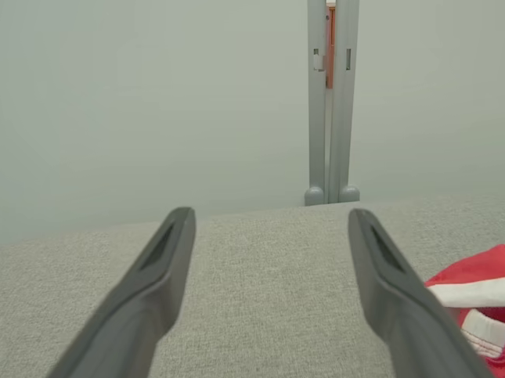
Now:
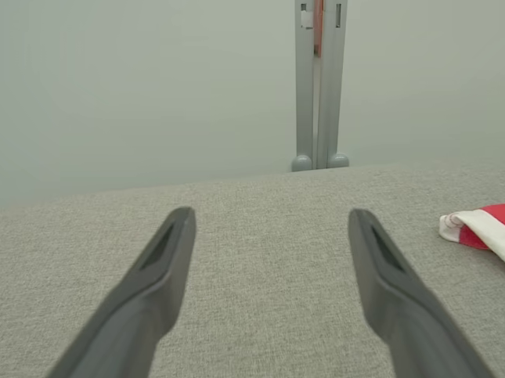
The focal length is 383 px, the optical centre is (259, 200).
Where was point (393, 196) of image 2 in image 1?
[401, 231]
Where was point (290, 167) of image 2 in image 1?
[303, 200]
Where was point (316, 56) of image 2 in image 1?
[328, 88]
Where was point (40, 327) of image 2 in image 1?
hidden
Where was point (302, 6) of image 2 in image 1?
[314, 51]
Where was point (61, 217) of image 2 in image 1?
[98, 248]
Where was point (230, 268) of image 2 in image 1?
[255, 297]
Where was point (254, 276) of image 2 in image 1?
[277, 305]
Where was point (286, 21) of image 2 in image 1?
[300, 64]
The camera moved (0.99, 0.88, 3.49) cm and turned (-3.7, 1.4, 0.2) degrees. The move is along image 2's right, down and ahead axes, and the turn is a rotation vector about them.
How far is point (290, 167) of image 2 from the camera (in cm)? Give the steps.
In image 1: (303, 200)
Lens distortion: small
Without the rotation = (303, 200) rotated by (3.7, -1.4, -0.2) degrees = (294, 175)
Parallax in y = 175 − 167 = 8 px, too small to triangulate
Estimated depth ≈ 74.9 cm
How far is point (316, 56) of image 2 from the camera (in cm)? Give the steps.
In image 1: (328, 88)
Lens distortion: small
Without the rotation = (328, 88) rotated by (3.7, -1.4, -0.2) degrees = (319, 61)
Parallax in y = 61 − 56 = 5 px, too small to triangulate
Estimated depth ≈ 64.8 cm
